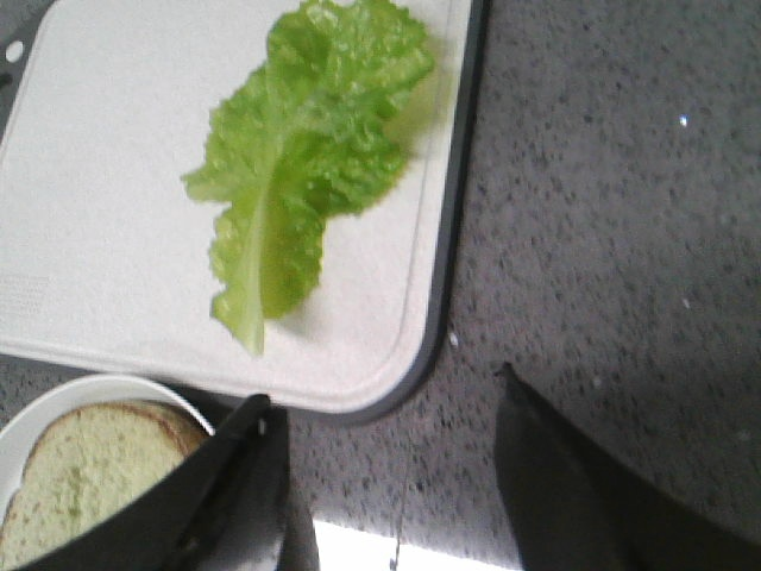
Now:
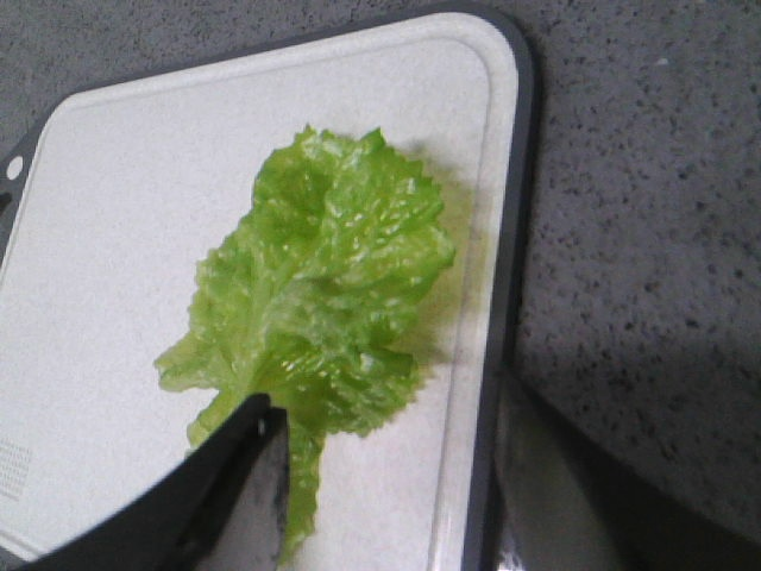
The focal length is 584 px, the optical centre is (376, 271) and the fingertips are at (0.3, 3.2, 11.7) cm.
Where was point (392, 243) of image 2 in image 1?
[385, 65]
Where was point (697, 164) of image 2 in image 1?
[595, 20]
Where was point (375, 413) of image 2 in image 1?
[367, 196]
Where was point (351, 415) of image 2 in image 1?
[347, 202]
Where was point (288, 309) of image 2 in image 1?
[306, 112]
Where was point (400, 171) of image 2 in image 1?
[391, 15]
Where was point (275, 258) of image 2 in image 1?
[286, 91]
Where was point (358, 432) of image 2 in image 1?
[353, 212]
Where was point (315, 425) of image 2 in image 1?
[321, 211]
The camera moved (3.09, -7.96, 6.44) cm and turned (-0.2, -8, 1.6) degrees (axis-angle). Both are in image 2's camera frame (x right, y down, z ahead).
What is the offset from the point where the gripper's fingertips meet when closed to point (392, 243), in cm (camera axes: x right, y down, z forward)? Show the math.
Match in image 1: (385, 65)
Lens distortion: small
With the camera's turn undone = (385, 65) rotated by (0.2, 8, -1.6) degrees = (461, 59)
Shift in y = 59 − 243 = -184 px
Pixels from centre = 59 − 271 = -212 px
Depth = (focal length × move down − pixels from centre × move ahead) / shift = (584 × (-7.96) − (-212) × 6.44) / (-184) = (-4648.64 − (-1365.28)) / (-184) = -3283.36 / (-184) = 17.8 cm
Right of the camera = (x − centre x) × depth / focal length = (392 − 376) × 17.8 / 584 = 0.5 cm
Down from the camera = (y − centre y) × depth / focal length = (243 − 271) × 17.8 / 584 = -0.9 cm
From the fingertips = (right, down, depth) − fingertips = (0.5, -0.9, 17.8) − (0.3, 3.2, 11.7) = (0.2, -4.1, 6.1) cm
Between the fingers? no
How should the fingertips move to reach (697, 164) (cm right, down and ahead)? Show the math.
Match in image 1: (595, 20)
Lens distortion: small
With the camera's turn undone = (595, 20) rotated by (0.2, 8, -1.6) degrees = (686, -6)
Shift in y = -6 − 164 = -170 px
Pixels from centre = -6 − 271 = -277 px
Depth = (focal length × move down − pixels from centre × move ahead) / shift = (584 × (-7.96) − (-277) × 6.44) / (-170) = (-4648.64 − (-1783.88)) / (-170) = -2864.76 / (-170) = 16.9 cm
Right of the camera = (x − centre x) × depth / focal length = (697 − 376) × 16.9 / 584 = 9.3 cm
Down from the camera = (y − centre y) × depth / focal length = (164 − 271) × 16.9 / 584 = -3.1 cm
From the fingertips = (right, down, depth) − fingertips = (9.3, -3.1, 16.9) − (0.3, 3.2, 11.7) = (9.0, -6.3, 5.2) cm
Between the fingers? no
